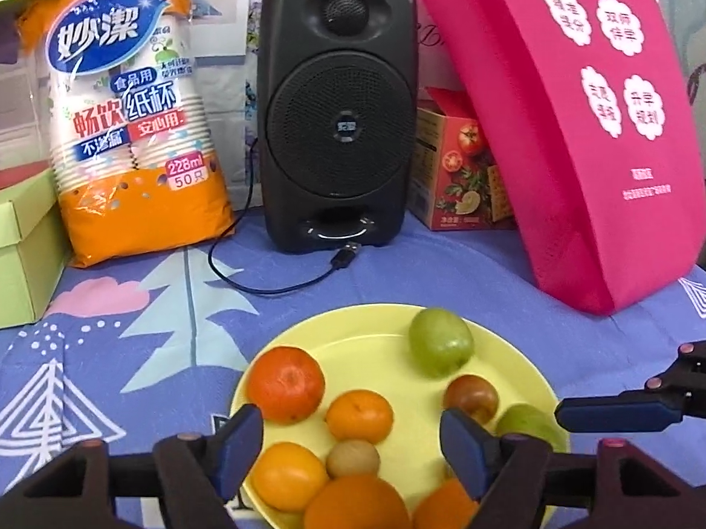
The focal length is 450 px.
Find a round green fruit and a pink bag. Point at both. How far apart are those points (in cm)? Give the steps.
Round green fruit: pixel (439, 341), depth ≈ 25.8 cm
Pink bag: pixel (588, 112), depth ≈ 31.8 cm
Offset across the image ≈ 23.9 cm
Depth offset = 31.8 - 25.8 = 6.0 cm
Total distance = sqrt(offset across the image^2 + depth offset^2) = sqrt(23.9^2 + 6.0^2) = 24.6 cm
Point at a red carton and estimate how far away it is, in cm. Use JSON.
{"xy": [459, 177], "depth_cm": 39.2}
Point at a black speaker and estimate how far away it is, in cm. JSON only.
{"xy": [337, 118], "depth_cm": 31.4}
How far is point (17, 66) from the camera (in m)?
0.28
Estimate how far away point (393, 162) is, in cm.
34.6
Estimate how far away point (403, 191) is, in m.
0.37
